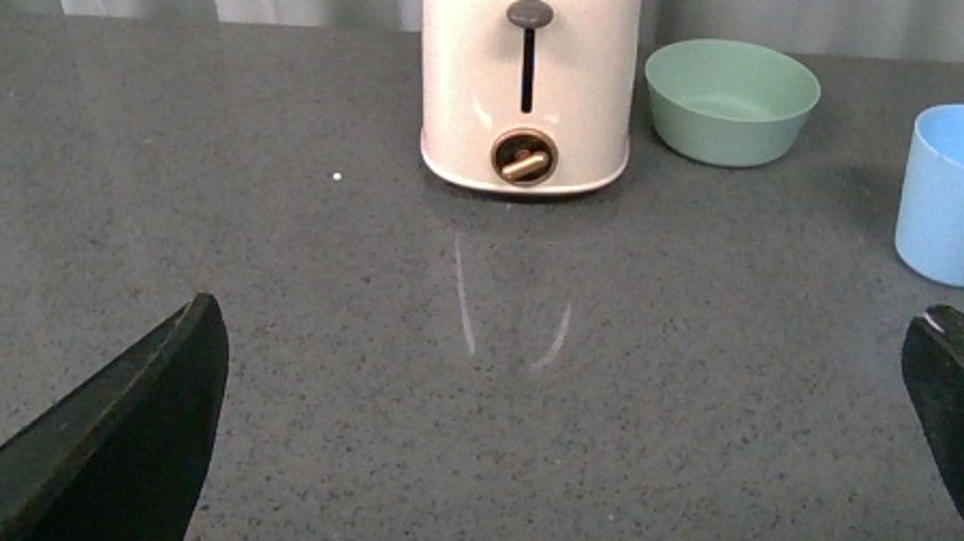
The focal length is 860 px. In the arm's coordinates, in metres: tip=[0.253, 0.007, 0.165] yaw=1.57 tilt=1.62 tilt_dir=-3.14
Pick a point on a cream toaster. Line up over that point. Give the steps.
Cream toaster: pixel (531, 33)
Spot straight below the gripper: below the image
Offset right in the image ≈ 0.020 m
Offset up in the image ≈ 0.364 m
Image right, in the arm's axes = (cos(yaw), sin(yaw)) = (cos(1.57), sin(1.57)) = (0.001, 1.000)
Image up, in the arm's axes = (-sin(yaw), cos(yaw)) = (-1.000, 0.001)
Move = offset right × image right + offset up × image up = 0.020 × (0.001, 1.000) + 0.364 × (-1.000, 0.001) = (-0.364, 0.020) m
Target = tip + move = (0.253, 0.007) + (-0.364, 0.020) = (-0.111, 0.027) m
Length of the move = √((-0.364)² + 0.020²) = 0.365 m
Lined up before moving (within 0.02 m)? 0.365 ≥ 0.02, so no
